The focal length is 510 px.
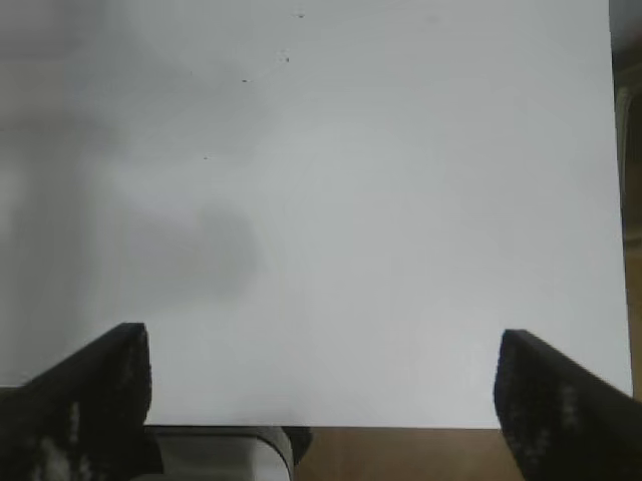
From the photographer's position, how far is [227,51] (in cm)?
38.2

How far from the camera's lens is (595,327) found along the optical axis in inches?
14.29

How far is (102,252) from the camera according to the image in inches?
14.43

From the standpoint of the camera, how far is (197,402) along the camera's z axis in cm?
35.5

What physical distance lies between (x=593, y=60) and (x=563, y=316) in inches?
7.45

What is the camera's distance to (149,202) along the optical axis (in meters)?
0.37

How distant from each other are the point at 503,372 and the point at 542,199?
0.934 feet

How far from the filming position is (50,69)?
0.38m

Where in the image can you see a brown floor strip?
(472, 453)

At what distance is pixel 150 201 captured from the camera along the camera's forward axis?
1.217ft

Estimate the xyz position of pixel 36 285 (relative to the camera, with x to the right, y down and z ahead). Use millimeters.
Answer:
(-202, 39, 365)

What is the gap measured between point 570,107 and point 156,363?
348mm

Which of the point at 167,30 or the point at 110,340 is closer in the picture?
the point at 110,340

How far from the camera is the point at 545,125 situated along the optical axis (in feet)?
1.24

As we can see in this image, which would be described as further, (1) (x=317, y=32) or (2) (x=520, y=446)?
(1) (x=317, y=32)

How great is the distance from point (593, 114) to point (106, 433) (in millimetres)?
387

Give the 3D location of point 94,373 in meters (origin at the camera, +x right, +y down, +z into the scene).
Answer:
(-0.042, 0.026, 0.094)
